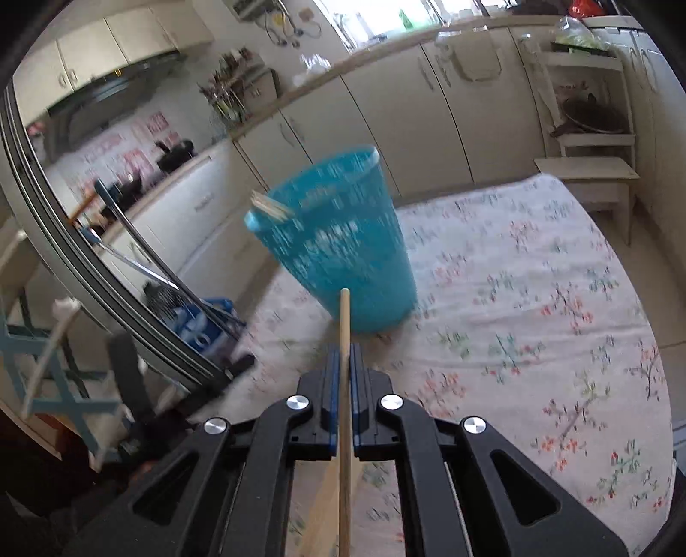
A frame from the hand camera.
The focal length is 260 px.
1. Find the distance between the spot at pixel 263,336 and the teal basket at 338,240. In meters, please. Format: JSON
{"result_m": 0.223}
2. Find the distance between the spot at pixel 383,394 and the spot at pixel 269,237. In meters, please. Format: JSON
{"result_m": 0.158}
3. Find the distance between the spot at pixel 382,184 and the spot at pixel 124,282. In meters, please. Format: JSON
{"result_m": 1.104}
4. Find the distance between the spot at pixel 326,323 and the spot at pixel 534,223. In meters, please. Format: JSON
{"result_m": 0.292}
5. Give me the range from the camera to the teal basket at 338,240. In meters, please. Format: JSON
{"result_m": 0.198}
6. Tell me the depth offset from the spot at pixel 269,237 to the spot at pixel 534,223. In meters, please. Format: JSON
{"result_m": 0.057}
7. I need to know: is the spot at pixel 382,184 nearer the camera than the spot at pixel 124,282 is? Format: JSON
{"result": true}
